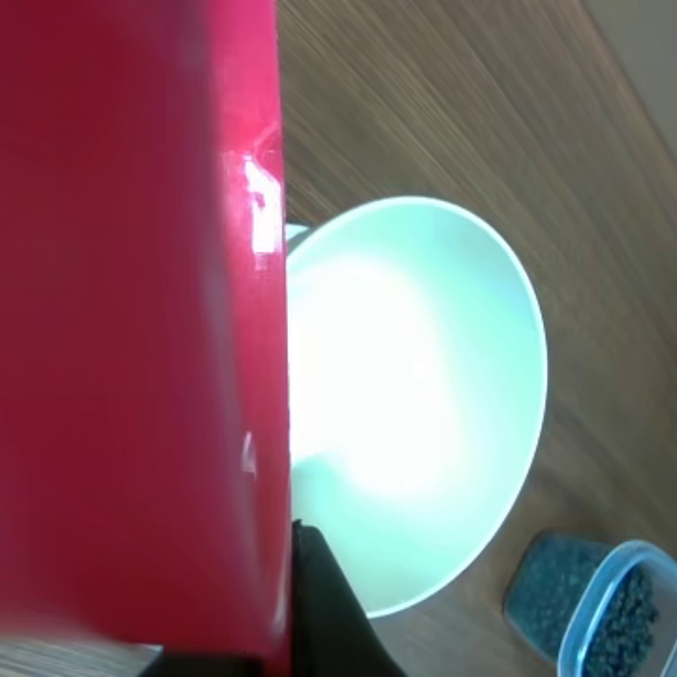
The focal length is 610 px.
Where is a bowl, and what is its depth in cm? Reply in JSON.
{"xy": [425, 403], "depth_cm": 31.2}
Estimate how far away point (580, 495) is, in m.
0.491
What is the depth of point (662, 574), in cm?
46.0
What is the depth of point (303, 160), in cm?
32.1
